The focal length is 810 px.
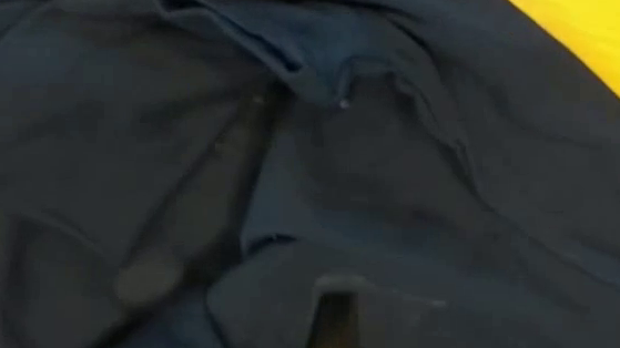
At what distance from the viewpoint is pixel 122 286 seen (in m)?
0.325

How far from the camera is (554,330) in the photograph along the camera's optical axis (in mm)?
358

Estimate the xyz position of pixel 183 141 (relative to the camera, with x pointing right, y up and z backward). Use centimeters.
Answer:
(-4.6, 1.2, -31.6)

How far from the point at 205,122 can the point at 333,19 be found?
2.40 inches

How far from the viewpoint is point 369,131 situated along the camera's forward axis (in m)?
0.323

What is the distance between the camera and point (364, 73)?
0.317m

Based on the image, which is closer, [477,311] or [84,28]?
[84,28]

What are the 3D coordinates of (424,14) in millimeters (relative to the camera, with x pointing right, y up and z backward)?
(44, 60, -311)

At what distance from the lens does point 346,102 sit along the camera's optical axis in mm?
319

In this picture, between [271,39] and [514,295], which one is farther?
[514,295]

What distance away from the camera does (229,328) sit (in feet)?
1.078

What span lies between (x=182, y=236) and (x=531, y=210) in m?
0.144

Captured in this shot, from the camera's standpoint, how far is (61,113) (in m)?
0.307

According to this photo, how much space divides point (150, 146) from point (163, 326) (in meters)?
0.071

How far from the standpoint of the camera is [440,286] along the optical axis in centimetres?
34.3

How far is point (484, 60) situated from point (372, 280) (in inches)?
3.98

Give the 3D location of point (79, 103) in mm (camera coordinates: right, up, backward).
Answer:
(-80, 24, -308)

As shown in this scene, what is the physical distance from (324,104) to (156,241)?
8.3cm

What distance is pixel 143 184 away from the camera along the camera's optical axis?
1.041 feet

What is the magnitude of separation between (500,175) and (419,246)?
4.5 centimetres

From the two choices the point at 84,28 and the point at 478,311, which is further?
the point at 478,311
